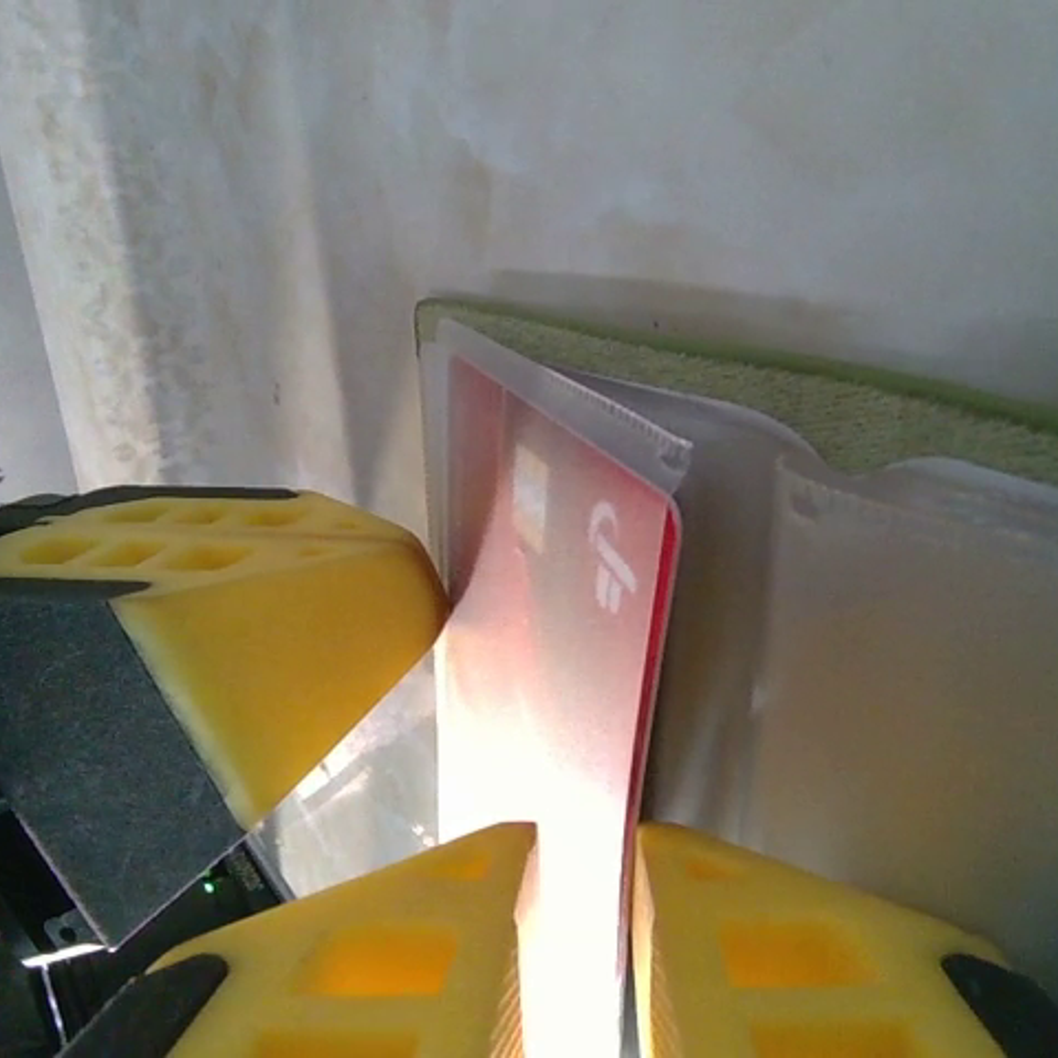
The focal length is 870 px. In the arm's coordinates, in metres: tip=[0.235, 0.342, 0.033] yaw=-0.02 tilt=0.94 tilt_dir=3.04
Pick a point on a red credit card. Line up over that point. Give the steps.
Red credit card: pixel (563, 541)
Where the gripper would land: (725, 791)
Error right in the picture ≈ -0.025 m
Error up in the picture ≈ 0.027 m
Picture right, in the arm's axes = (cos(yaw), sin(yaw)) = (cos(-0.02), sin(-0.02)) = (1.000, -0.020)
Picture up, in the arm's axes = (-sin(yaw), cos(yaw)) = (0.020, 1.000)
Move = error right * picture right + error up * picture up = -0.025 * (1.000, -0.020) + 0.027 * (0.020, 1.000) = (-0.024, 0.028) m
Target = tip + move = (0.235, 0.342) + (-0.024, 0.028) = (0.211, 0.370) m
Distance to move = sqrt((-0.024)^2 + 0.028^2) = 0.037 m
Lined up to begin with (within 0.02 m)? 0.037 >= 0.02, so no
